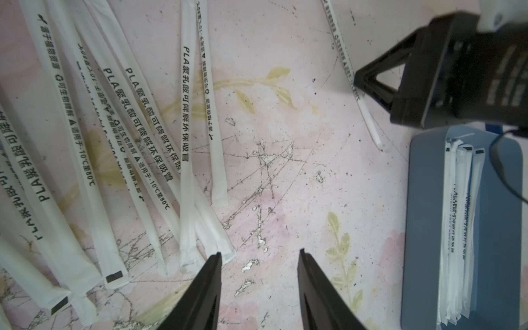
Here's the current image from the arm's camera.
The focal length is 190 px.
| finger-to-storage box at <426, 200> gap | 0.24 m |
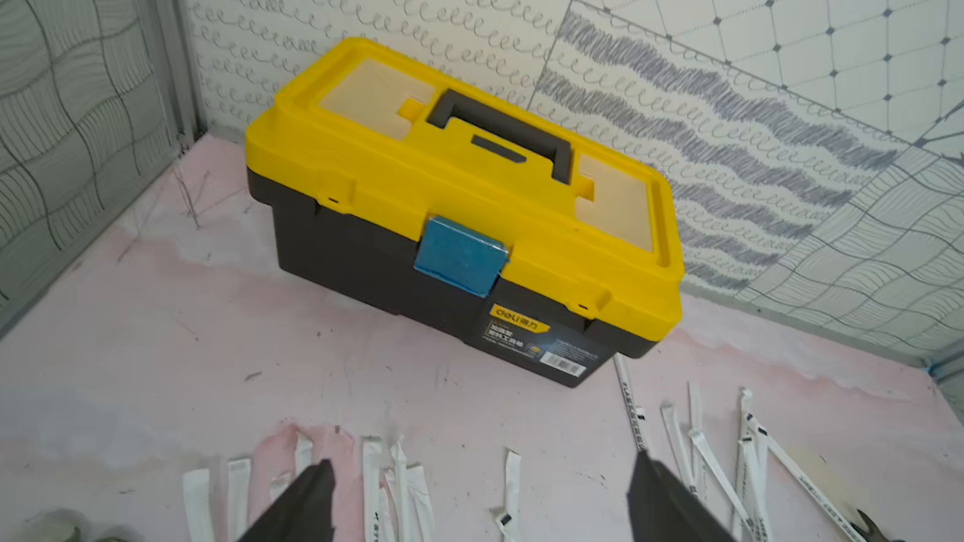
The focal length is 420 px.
| finger-to-yellow-lidded black toolbox at <465, 199> gap | 0.24 m |
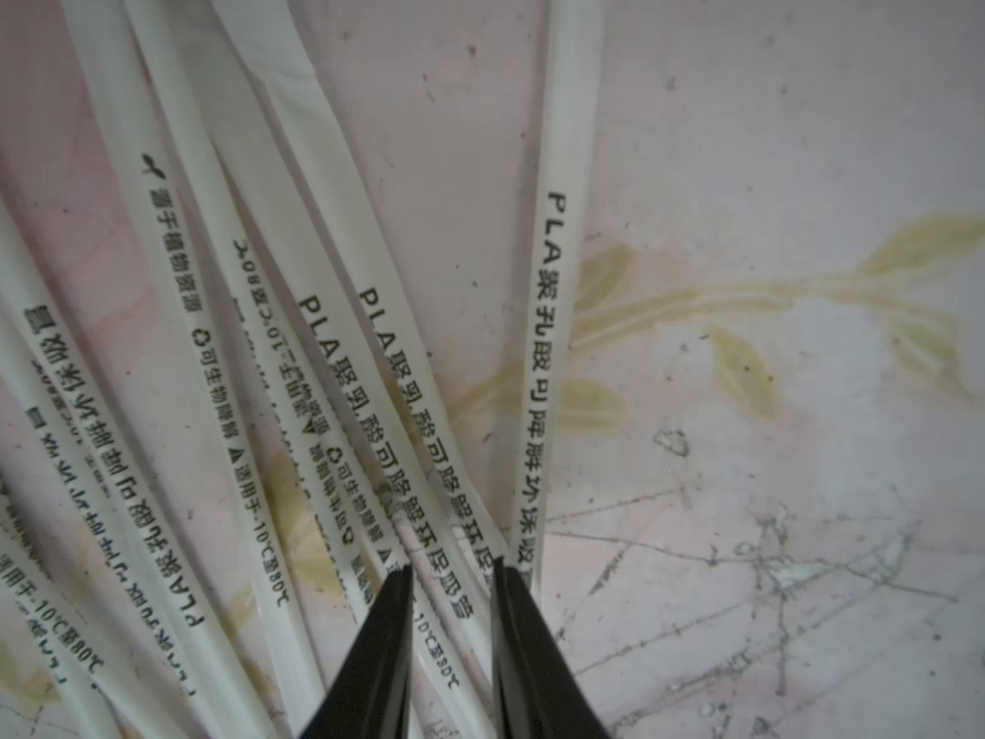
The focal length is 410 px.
| finger-to-printed straw at <450, 505> gap | 0.02 m |
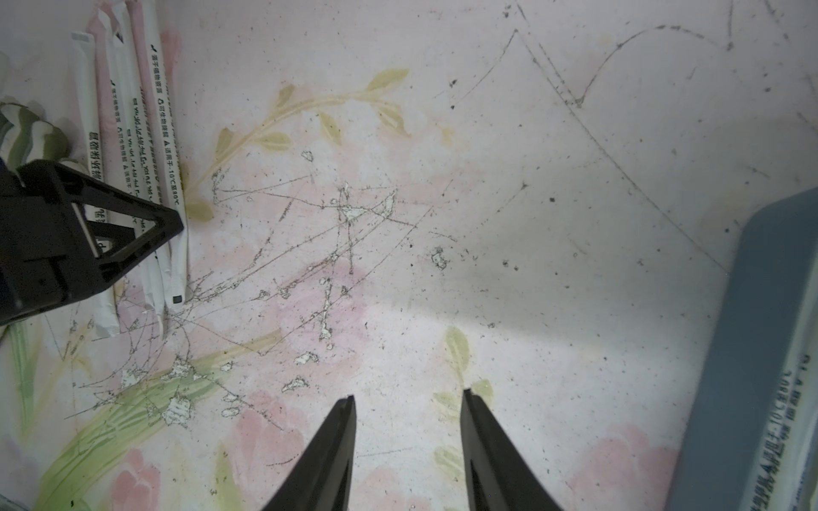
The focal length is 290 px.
| finger-to-loose straws at <163, 132> gap | 0.27 m |
